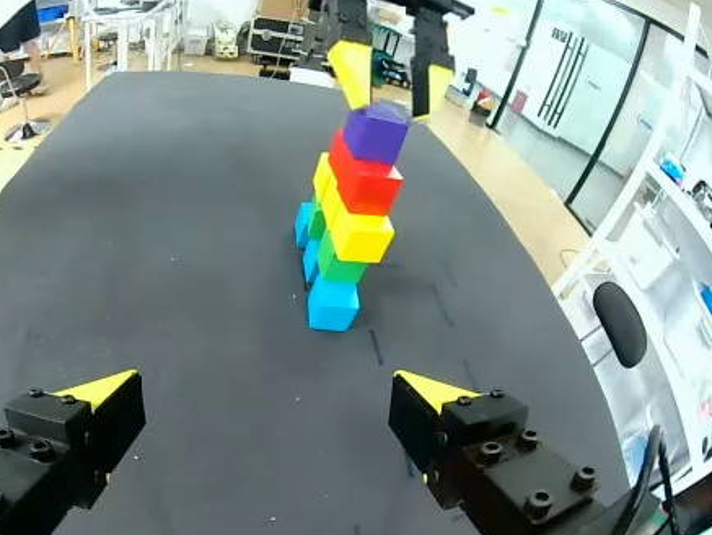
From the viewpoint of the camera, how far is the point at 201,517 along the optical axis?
14.0 cm

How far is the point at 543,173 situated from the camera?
11.265 ft

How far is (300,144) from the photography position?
0.454 metres

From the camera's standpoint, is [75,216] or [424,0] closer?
[424,0]

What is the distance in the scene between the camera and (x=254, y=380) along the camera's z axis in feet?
0.695

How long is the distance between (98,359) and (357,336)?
7.52 inches

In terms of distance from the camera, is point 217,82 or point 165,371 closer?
point 165,371

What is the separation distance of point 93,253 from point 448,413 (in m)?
0.285

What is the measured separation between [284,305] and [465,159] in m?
2.923

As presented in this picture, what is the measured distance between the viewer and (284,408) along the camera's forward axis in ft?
0.675

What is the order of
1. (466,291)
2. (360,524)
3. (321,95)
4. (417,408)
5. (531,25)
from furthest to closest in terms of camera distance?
(531,25) > (321,95) > (466,291) > (360,524) > (417,408)

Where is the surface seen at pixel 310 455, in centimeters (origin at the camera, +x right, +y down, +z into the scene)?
(-2.3, 11.7, 19.0)

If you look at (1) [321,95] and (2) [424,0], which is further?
(1) [321,95]

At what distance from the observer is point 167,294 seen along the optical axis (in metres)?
0.229

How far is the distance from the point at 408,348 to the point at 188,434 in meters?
0.178

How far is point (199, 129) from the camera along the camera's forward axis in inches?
16.02

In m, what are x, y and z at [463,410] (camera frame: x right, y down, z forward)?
(0.026, 0.032, 0.072)

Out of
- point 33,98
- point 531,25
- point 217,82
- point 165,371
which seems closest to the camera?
point 165,371

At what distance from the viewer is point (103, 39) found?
218.7 centimetres

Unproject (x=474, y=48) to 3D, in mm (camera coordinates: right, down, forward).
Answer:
(1852, -2980, 3938)

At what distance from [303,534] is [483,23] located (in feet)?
17.329

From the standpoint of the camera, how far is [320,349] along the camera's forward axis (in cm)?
24.6

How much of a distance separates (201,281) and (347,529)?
209 mm
